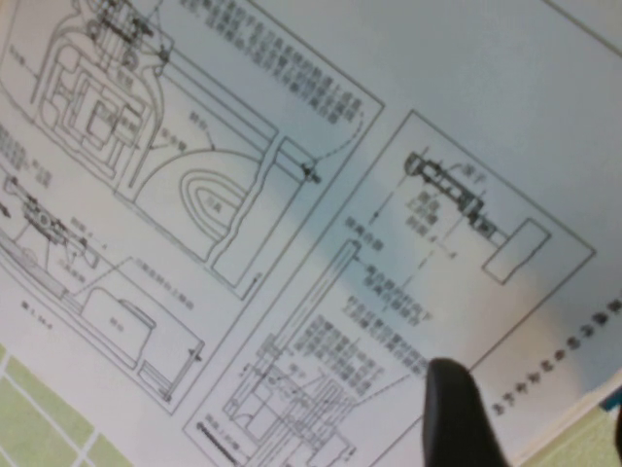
**Looking at this photo, what's the depth of the page seen at (292, 195) in metres? Roughly is fine. Answer in a sentence.**
Seen from the camera, the page seen at (292, 195) lies at a depth of 0.14 meters.

**Which one is deeper in the image, the point at (270, 408) or the tablecloth seen at (28, 418)? Answer in a sentence.**
Of the tablecloth seen at (28, 418) and the point at (270, 408), the more distant from the viewpoint is the tablecloth seen at (28, 418).

**If I'm looking through this camera, how far away is the point at (489, 452) in metres? Roughly is fine. Answer in a sentence.**
The image puts the point at (489, 452) at a depth of 0.08 meters.

